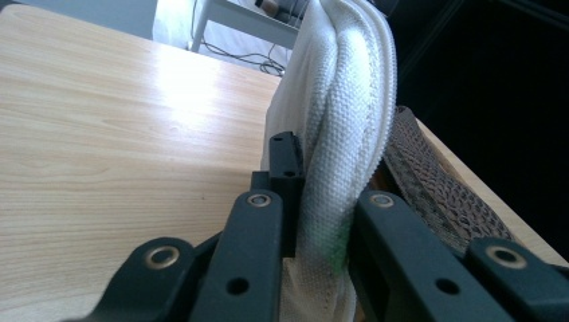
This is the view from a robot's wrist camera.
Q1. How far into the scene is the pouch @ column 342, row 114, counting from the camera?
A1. 84 mm

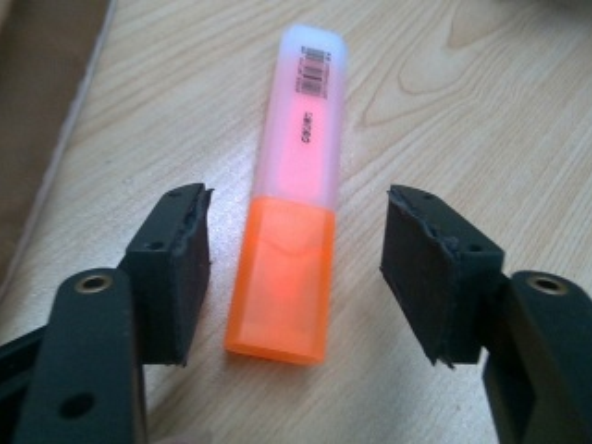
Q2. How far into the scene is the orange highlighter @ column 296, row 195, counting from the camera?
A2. 112 mm

